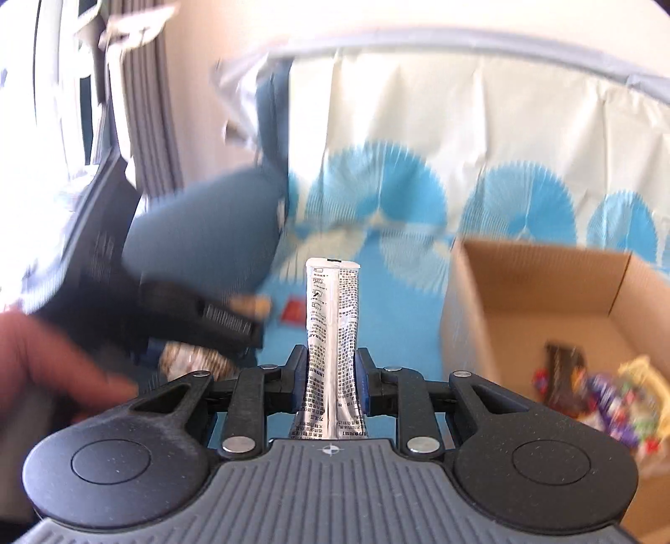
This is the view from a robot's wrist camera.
> How far off is the silver stick sachet at pixel x=333, y=334 from the cardboard box at pixel x=540, y=276? Measure in cm.
33.6 cm
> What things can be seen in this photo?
A black gripper holding a slim printed packet, an open box with small wrapped items, a hand with a dark device, a patterned sheet, a blue cushioned seat and a curtain.
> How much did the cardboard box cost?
Can't tell from the photo.
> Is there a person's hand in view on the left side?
Yes, part of a hand is visible on the left.
